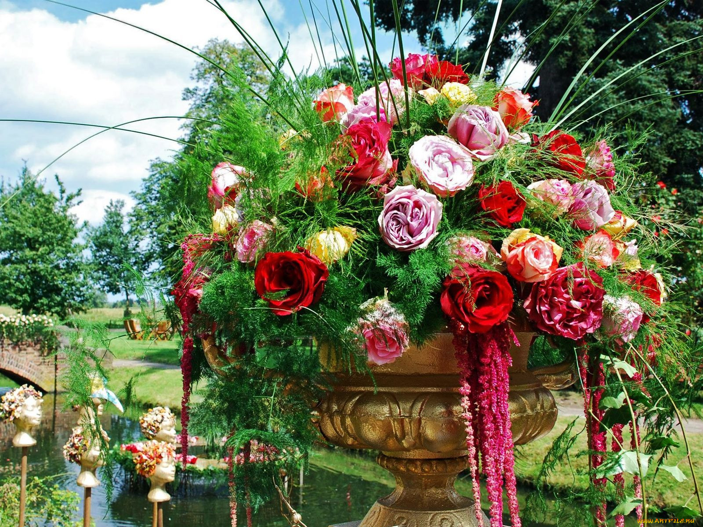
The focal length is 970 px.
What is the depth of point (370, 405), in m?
1.357
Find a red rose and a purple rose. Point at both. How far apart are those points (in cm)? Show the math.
Red rose: pixel (567, 303), depth ≈ 129.4 cm
Purple rose: pixel (409, 218), depth ≈ 128.6 cm
Difference across the image ≈ 23.9 cm
Depth difference = 129.4 - 128.6 = 0.8 cm
Distance = √(difference across the image² + depth difference²) = √(23.9² + 0.8²) = 23.9 cm
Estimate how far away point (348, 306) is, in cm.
128.3
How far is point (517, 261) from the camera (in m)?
1.282
